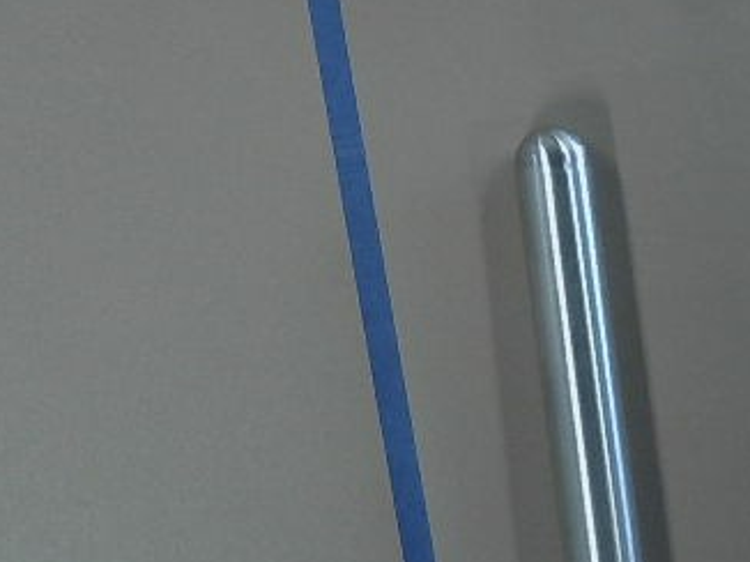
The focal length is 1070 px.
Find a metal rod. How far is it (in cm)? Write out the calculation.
Location: (555, 187)
Edge pixels: (549, 414), (620, 406)
Apparent size = √((620 - 549)² + (414 - 406)²) = 71 px
Physical size ≈ 2.2 cm
Depth = focal length · physical size / apparent size = 1070 · 2.2 / 71 = 33.2 cm
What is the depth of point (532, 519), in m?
0.348
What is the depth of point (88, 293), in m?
0.335
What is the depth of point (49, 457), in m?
0.335
